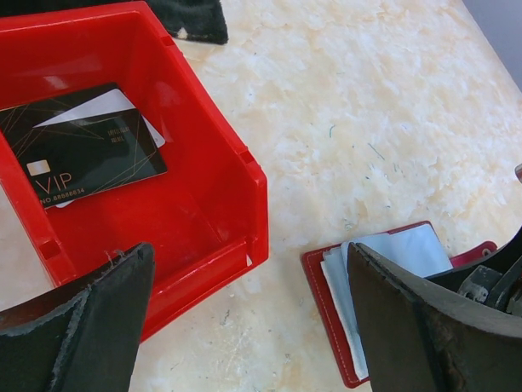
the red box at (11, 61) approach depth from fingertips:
0.11 m.
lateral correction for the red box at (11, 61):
Left: 0.13 m.
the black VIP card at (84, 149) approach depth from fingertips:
0.10 m.
